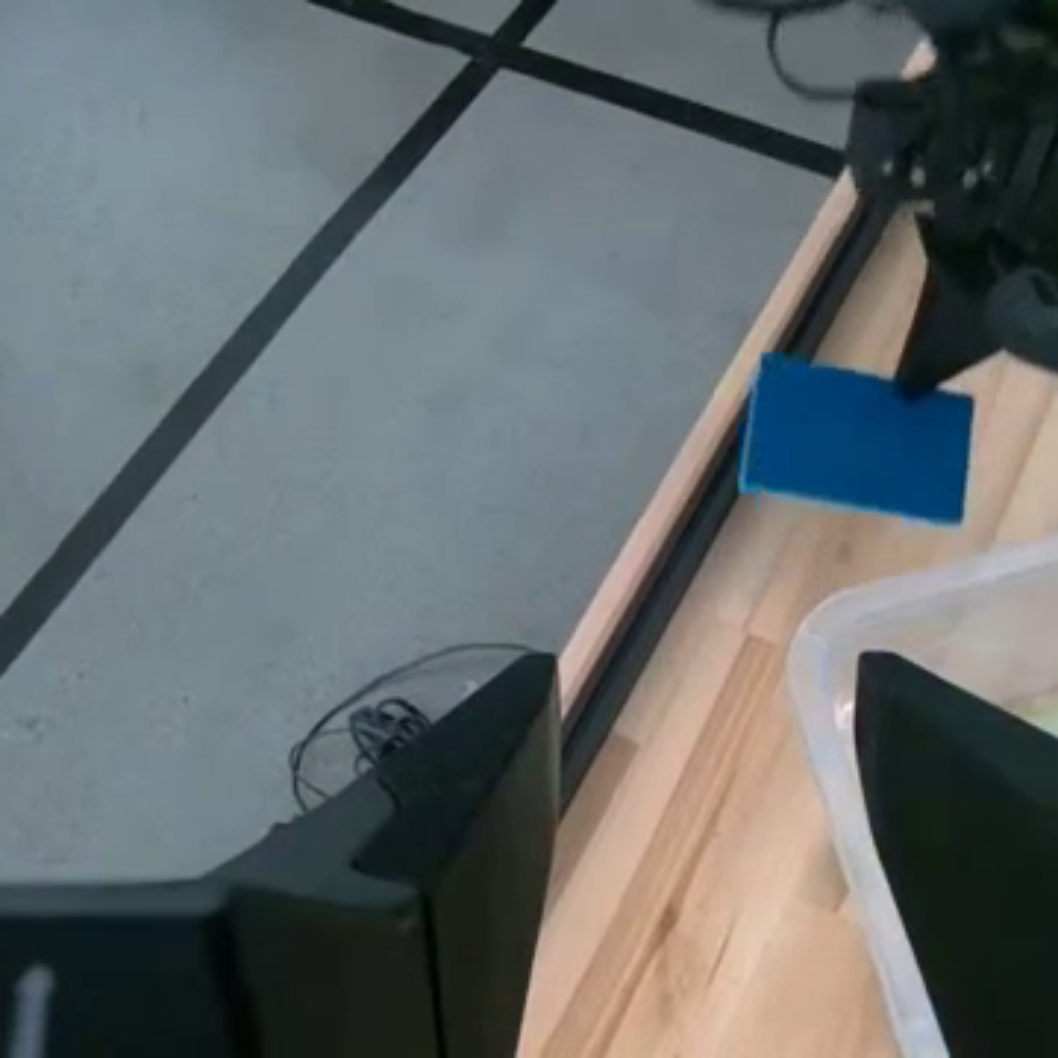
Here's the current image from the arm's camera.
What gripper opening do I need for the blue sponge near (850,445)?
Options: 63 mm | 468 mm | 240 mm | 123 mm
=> 63 mm
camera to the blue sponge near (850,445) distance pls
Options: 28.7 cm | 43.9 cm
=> 43.9 cm
